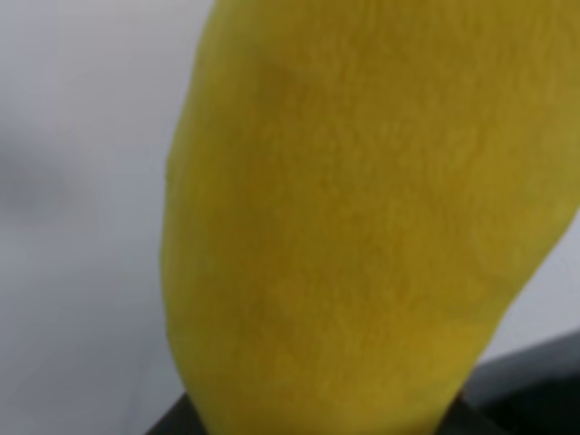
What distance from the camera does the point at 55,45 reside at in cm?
22.7

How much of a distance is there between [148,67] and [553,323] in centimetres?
27.5

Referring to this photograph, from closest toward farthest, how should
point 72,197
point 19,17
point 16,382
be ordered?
point 19,17
point 72,197
point 16,382

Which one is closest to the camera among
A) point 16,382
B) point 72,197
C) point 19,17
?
point 19,17

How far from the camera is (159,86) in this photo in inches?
9.55

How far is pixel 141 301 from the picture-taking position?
0.273 m

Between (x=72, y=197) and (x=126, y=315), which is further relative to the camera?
(x=126, y=315)

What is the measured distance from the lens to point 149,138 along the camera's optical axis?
249 mm

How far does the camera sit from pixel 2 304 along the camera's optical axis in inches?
10.10

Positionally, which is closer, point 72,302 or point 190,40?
point 190,40

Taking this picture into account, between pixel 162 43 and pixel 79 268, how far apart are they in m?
0.110

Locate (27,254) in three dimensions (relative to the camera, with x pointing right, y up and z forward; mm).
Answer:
(-120, -16, 252)

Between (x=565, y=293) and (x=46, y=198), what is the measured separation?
0.291m

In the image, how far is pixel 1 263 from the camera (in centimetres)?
25.0

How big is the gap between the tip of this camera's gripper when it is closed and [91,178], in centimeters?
16.5

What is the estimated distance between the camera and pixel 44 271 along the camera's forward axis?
256 mm

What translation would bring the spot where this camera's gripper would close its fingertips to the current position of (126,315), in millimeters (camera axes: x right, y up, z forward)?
(-85, -20, 153)

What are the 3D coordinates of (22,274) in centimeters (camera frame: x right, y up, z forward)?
(-12.3, -2.5, 25.4)

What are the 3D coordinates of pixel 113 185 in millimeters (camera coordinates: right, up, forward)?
(-81, 15, 251)

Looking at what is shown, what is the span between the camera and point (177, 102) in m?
0.246

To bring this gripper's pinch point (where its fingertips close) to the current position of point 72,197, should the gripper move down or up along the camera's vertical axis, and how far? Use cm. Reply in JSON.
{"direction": "up", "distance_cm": 3.8}

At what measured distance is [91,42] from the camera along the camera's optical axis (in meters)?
0.230

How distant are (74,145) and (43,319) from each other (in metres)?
0.086

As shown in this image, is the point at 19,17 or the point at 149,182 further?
the point at 149,182

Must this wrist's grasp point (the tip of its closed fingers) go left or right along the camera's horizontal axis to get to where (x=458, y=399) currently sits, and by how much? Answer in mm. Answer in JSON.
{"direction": "right", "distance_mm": 21}

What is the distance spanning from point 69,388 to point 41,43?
16.4cm
